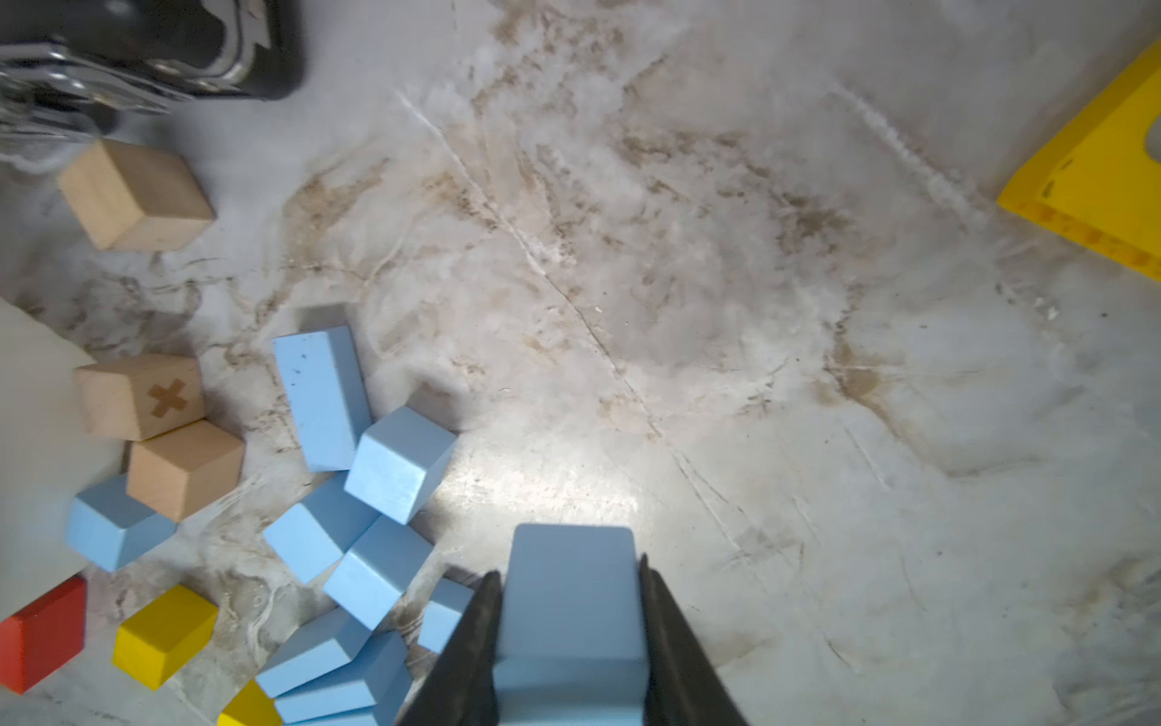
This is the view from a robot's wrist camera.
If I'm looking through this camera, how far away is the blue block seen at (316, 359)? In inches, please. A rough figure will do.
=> 7 inches.
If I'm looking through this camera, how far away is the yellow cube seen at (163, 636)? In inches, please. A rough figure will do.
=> 9 inches.
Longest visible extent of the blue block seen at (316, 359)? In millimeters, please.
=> 60 millimeters.
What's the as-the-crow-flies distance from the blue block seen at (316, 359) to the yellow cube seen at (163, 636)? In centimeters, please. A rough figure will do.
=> 18 centimeters.
